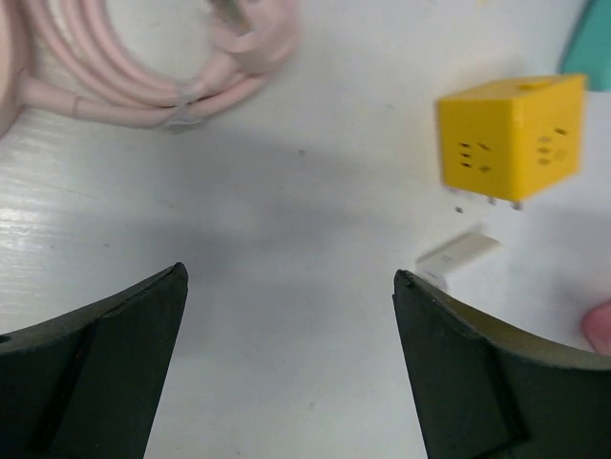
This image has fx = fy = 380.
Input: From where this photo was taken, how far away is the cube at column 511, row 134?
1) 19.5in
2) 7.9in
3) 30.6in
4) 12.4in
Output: 2
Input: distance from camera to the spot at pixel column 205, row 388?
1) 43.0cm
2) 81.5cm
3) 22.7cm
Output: 3
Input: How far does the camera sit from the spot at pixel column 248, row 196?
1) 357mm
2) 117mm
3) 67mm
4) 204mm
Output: 4
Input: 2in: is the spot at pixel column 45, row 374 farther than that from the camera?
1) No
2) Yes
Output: 2
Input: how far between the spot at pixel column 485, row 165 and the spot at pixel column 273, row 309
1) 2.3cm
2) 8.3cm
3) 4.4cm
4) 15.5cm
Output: 4
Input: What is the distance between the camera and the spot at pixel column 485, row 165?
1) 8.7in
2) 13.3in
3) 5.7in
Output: 1
